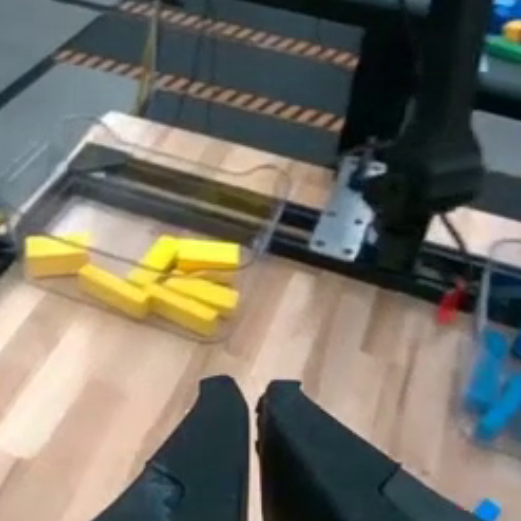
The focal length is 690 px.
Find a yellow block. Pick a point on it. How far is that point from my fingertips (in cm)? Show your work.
Where the fingertips would meet: at (254, 408), depth ≈ 11.0 cm
Yellow block: at (55, 254), depth ≈ 67.9 cm
Forward = object depth - fingertip depth = 67.9 - 11.0 = 56.9 cm
Right of the fingertips ≈ -14.5 cm
Down from the fingertips ≈ -5.4 cm
Distance = √(forward² + right² + down²) = √(56.9² + (-14.5)² + (-5.4)²) = 59.0 cm
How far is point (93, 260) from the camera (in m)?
0.691
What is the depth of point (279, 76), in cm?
276.8
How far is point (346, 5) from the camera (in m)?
0.939
